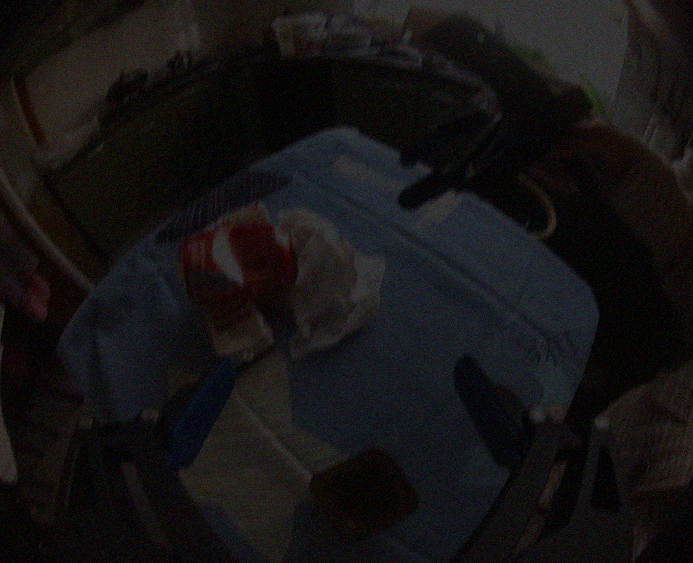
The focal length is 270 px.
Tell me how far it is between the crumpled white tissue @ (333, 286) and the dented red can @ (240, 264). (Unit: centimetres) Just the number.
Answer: 9.4
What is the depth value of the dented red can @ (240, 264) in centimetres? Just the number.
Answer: 22.6
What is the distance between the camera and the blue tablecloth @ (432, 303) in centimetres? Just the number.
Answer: 27.8
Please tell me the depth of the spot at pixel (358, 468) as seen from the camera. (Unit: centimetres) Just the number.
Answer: 19.3
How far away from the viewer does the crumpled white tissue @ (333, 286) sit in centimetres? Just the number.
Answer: 26.7
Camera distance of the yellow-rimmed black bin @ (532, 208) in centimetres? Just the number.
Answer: 48.5
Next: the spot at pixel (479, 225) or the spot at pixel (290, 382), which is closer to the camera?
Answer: spot at pixel (290, 382)
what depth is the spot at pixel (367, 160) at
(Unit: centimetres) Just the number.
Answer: 41.9
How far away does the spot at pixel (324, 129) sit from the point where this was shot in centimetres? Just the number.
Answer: 113.0
